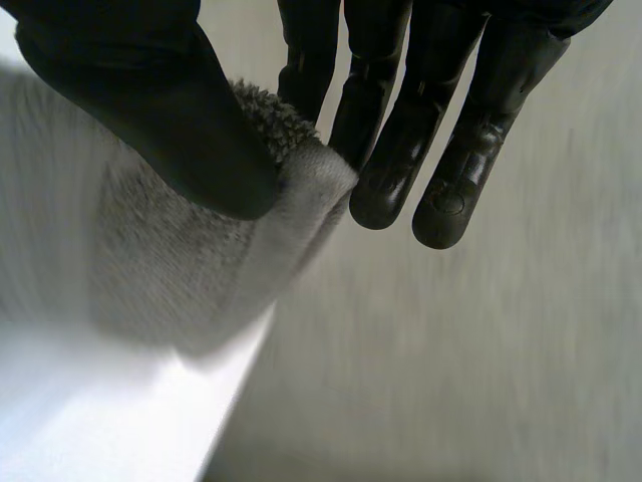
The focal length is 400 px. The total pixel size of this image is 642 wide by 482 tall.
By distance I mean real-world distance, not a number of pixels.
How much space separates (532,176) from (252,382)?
0.60 meters

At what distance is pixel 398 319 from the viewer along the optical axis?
0.68 metres

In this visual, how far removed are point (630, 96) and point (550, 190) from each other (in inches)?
5.93

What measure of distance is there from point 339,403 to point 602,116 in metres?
0.63

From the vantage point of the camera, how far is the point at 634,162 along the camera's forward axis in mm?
549

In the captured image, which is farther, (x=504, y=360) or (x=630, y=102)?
(x=504, y=360)

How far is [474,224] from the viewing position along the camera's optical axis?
608mm

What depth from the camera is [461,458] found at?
2.504ft

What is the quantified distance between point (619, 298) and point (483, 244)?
23.3 cm

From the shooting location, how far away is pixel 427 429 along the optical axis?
750 mm

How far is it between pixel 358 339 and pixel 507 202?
0.34m

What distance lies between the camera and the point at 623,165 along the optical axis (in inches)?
21.74

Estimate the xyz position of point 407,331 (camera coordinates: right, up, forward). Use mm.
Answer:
(157, -163, 685)

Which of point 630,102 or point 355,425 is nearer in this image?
point 630,102

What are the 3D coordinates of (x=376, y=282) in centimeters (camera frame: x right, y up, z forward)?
(9.9, -7.5, 66.2)

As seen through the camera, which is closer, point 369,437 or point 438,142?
point 438,142

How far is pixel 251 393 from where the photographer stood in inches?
30.48

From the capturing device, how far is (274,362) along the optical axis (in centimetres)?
74.2

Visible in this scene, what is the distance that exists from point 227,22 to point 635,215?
653mm

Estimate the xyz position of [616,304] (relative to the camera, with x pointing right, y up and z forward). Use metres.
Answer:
(0.474, -0.106, 0.621)

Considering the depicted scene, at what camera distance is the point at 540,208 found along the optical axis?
1.927ft
